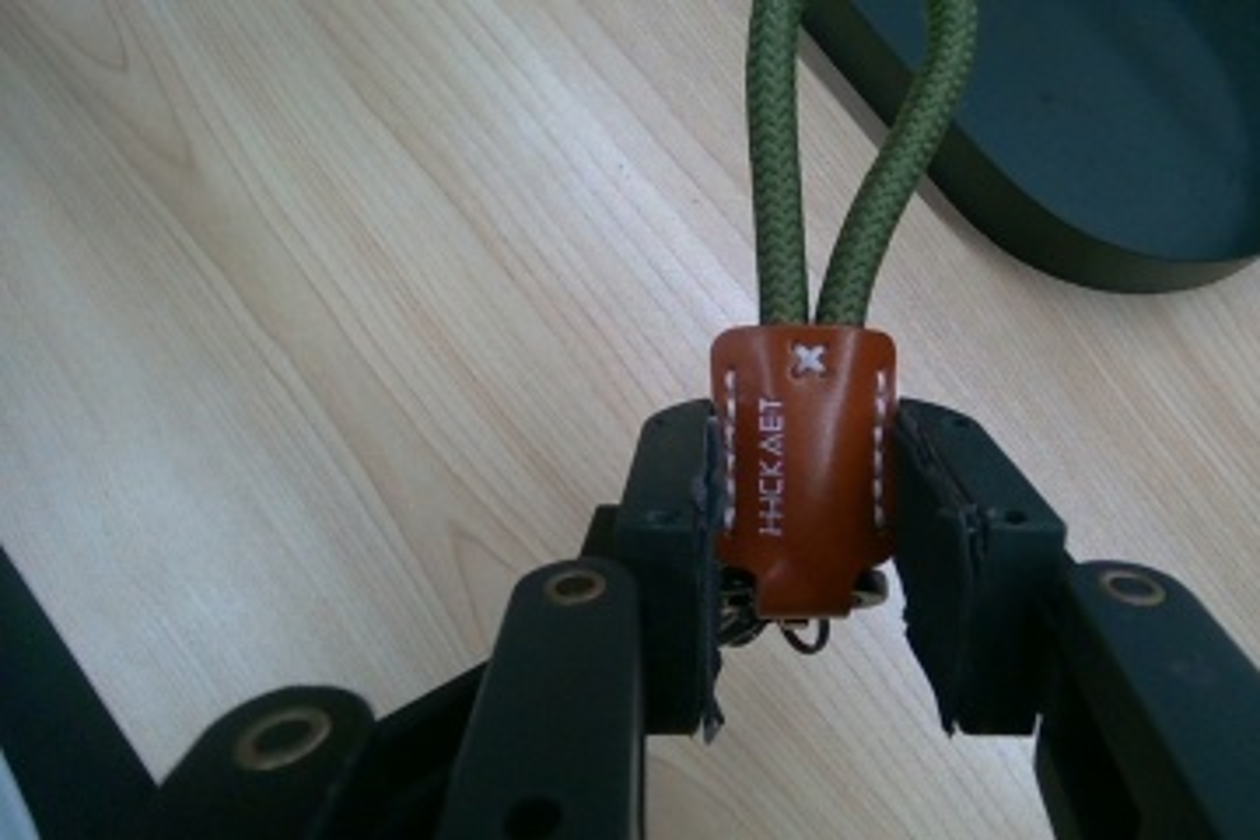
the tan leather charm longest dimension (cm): 3.2
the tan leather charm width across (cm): 1.9
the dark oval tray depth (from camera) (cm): 25.2
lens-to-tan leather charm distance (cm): 8.4
